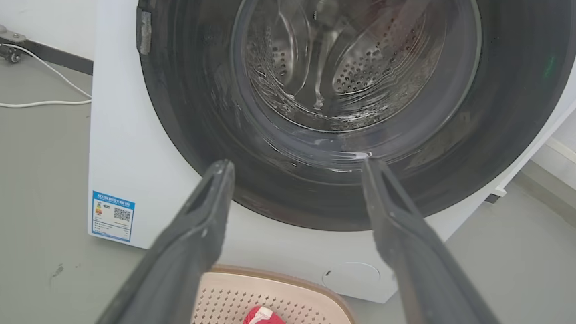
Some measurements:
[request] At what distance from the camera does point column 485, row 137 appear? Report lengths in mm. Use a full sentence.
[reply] The z-distance from the camera to point column 485, row 137 is 414 millimetres.
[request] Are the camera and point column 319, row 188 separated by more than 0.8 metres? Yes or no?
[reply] no
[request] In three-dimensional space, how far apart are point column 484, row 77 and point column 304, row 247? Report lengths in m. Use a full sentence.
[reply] The straight-line distance between point column 484, row 77 and point column 304, row 247 is 0.402 metres.
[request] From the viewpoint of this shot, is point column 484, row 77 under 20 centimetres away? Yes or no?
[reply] no
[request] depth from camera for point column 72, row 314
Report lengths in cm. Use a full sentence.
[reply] The range from the camera to point column 72, row 314 is 53.6 centimetres.
